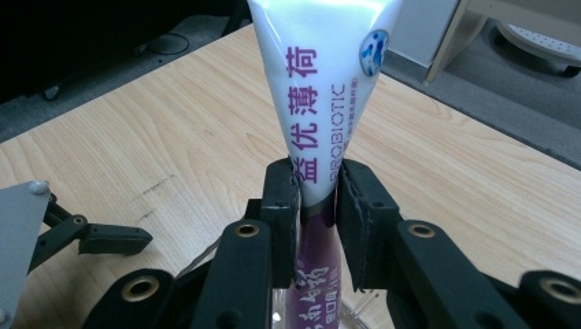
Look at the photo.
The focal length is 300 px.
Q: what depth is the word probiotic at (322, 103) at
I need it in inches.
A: Somewhere near 2.8 inches.
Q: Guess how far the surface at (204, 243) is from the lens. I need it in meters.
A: That's 0.232 meters.
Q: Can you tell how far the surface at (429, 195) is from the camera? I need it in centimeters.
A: I'd say 25.6 centimeters.
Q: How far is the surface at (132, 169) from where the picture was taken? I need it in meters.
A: The surface at (132, 169) sits about 0.270 meters away.
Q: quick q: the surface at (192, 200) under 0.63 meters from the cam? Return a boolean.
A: true
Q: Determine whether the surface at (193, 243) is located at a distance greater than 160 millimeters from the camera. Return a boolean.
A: true
